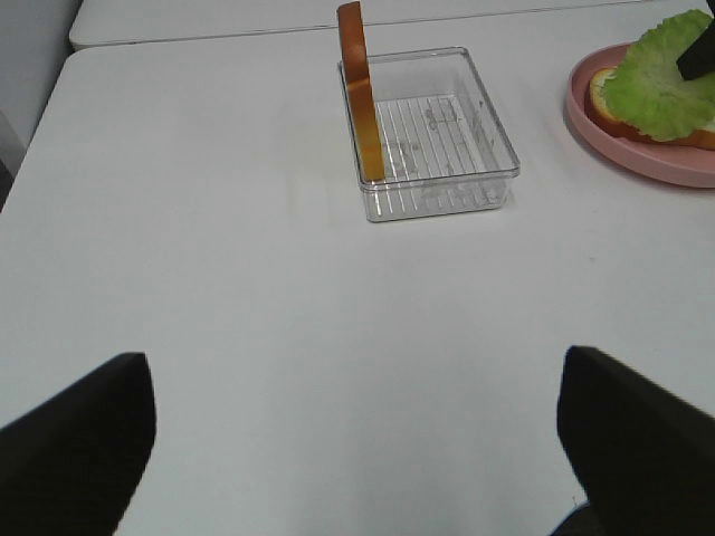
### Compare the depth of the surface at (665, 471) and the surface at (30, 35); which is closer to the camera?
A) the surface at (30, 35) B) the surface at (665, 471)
B) the surface at (665, 471)

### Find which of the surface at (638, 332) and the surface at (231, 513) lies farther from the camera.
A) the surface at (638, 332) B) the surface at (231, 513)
A) the surface at (638, 332)

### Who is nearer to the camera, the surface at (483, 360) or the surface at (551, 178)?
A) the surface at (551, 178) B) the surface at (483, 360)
B) the surface at (483, 360)

